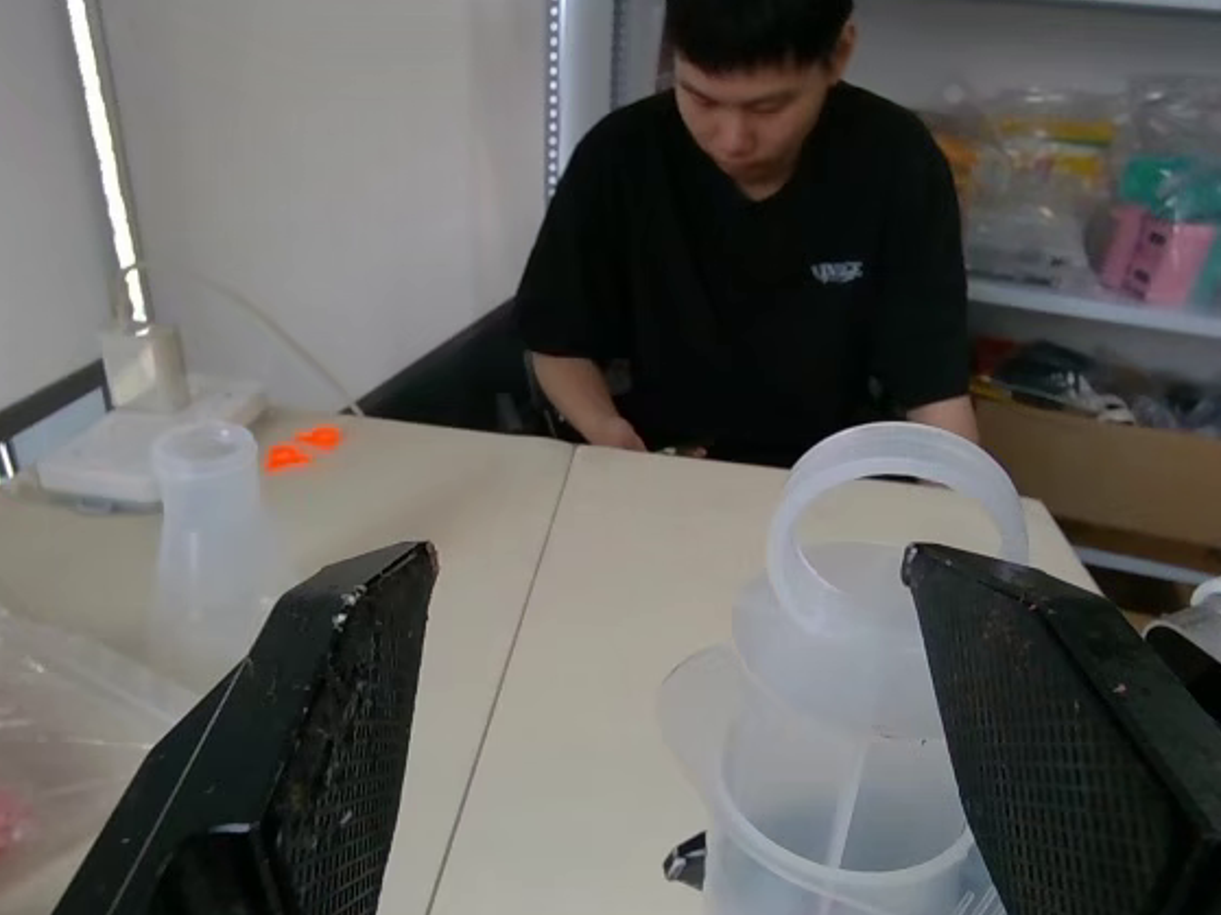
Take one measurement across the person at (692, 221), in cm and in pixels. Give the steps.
Actual size ~ 43.6 cm
Edge pixels: (537, 233), (957, 203)
Size in the image = sqrt((957 - 537)**2 + (233 - 203)**2) = 421 px
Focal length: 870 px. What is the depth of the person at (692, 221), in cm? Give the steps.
Distance = focal length * actual size / size in the image = 870 * 43.6 / 421 = 90.1 cm
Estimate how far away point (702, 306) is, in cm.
90.3
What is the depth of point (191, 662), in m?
0.44
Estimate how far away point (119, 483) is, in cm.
59.2
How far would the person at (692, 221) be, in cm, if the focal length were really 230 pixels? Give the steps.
Distance = focal length * actual size / size in the image = 230 * 43.6 / 421 = 23.8 cm
